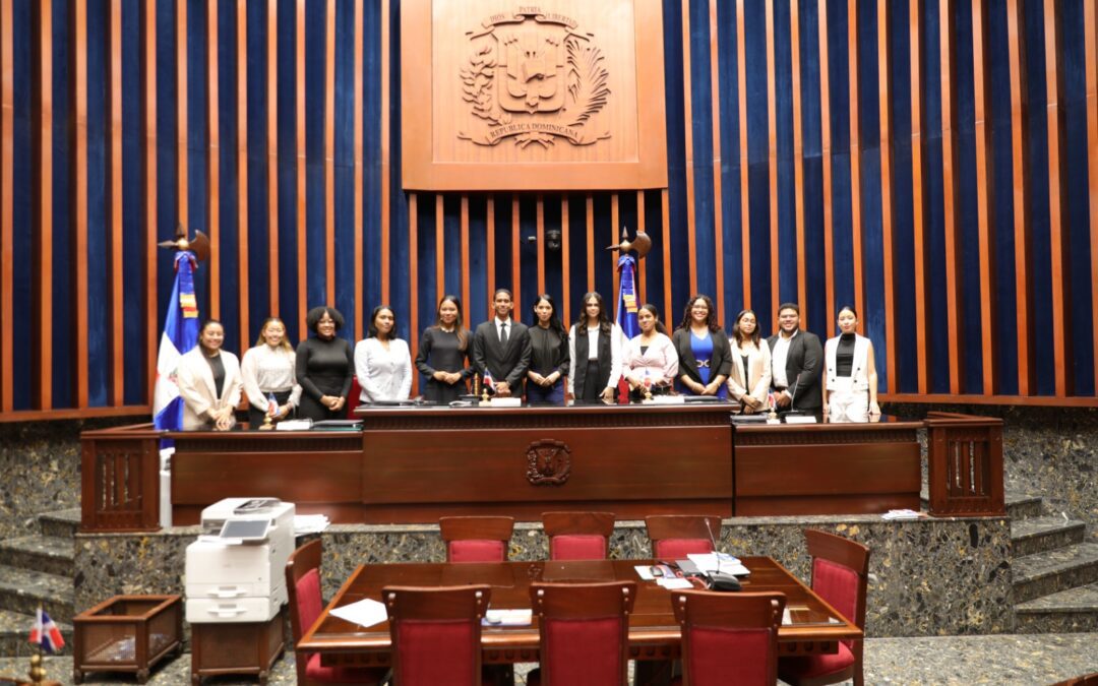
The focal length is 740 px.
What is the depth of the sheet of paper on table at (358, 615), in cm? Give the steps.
Opposite edges: (337, 618), (383, 603)
Actual size parallel to the image plane: about 17.4 cm
Apparent size = sqrt((383 - 337)^2 + (618 - 603)^2) = 48 px
Depth = focal length * actual size / apparent size = 740 * 17.4 / 48 = 268.2 cm
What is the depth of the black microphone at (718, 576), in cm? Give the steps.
Opposite edges: (704, 520), (740, 590)
Actual size parallel to the image plane: about 28.3 cm
Apparent size = sqrt((740 - 704)^2 + (590 - 520)^2) = 79 px
Depth = focal length * actual size / apparent size = 740 * 28.3 / 79 = 265.1 cm
